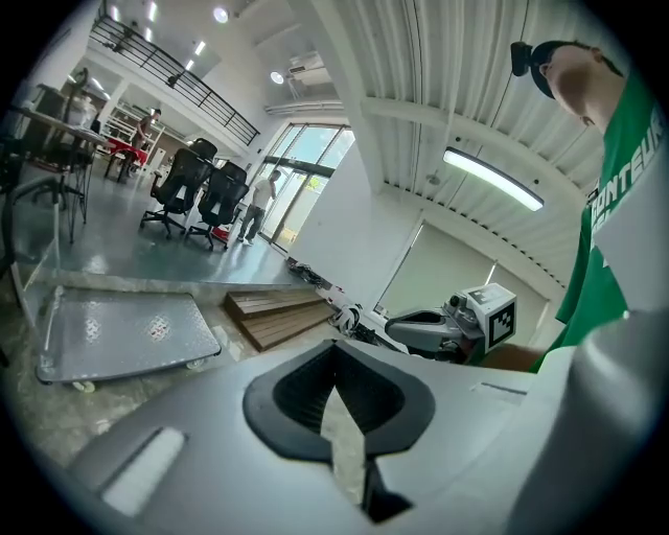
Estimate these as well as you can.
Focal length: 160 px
please estimate depth for the point at (x=205, y=216)
a. 4.78 meters
b. 8.17 meters
c. 1.64 meters
d. 2.80 meters
c. 1.64 meters
What is the distance between the camera and the point at (x=356, y=135)?
a. 3.95 meters
b. 1.80 meters
c. 0.82 meters
b. 1.80 meters
Check which of the point at (x=421, y=136) and the point at (x=386, y=318) is farther from the camera.
a. the point at (x=386, y=318)
b. the point at (x=421, y=136)
a. the point at (x=386, y=318)
Guess how far the point at (x=409, y=228) is from the lens.
a. 6.35 meters
b. 2.92 meters
b. 2.92 meters
I need to know if the point at (x=434, y=187) is closer than 3.8 meters to the camera.
a. No
b. Yes
b. Yes
what is distance between the point at (x=200, y=248) and the point at (x=409, y=228)
a. 1.50 meters
b. 2.29 meters
c. 3.49 meters
d. 0.98 meters
c. 3.49 meters
Find the depth of the point at (x=200, y=248).
a. 0.75 meters
b. 1.66 meters
c. 2.49 meters
d. 1.11 meters
b. 1.66 meters
